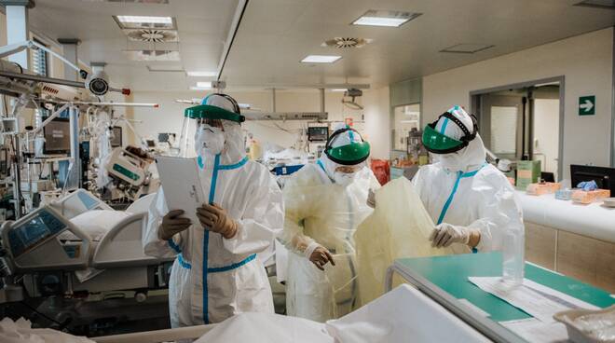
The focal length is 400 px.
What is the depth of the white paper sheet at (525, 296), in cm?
89.3
